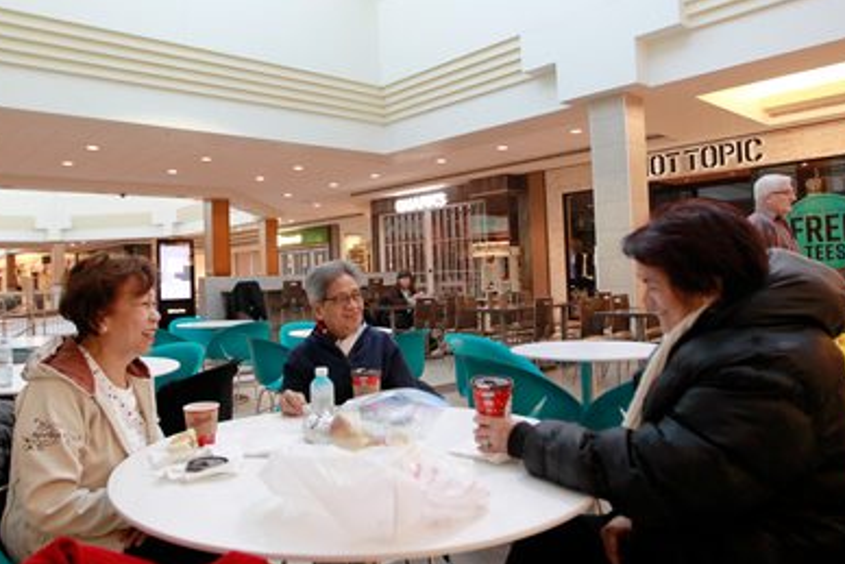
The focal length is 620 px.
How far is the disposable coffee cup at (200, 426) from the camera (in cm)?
170.7
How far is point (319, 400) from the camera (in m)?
1.914
